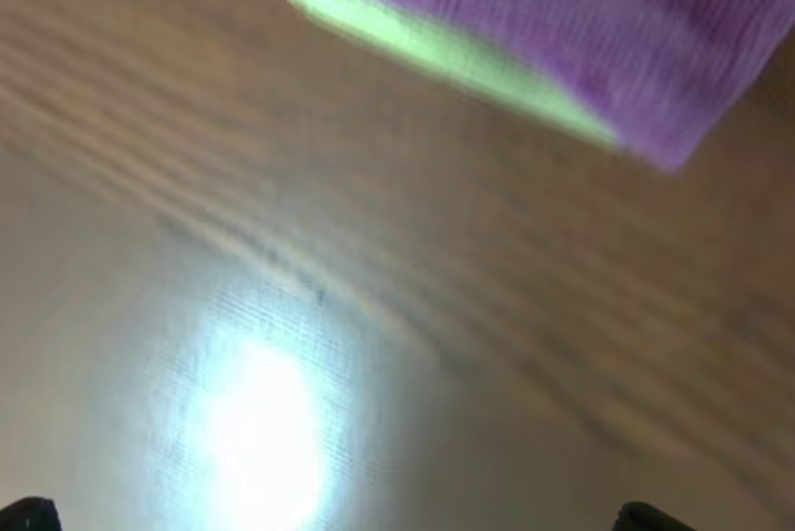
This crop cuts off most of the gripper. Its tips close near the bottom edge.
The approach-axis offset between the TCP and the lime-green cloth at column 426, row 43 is 17.8 cm.
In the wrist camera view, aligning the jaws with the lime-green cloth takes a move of 3.8 cm to the right and 6.7 cm up.
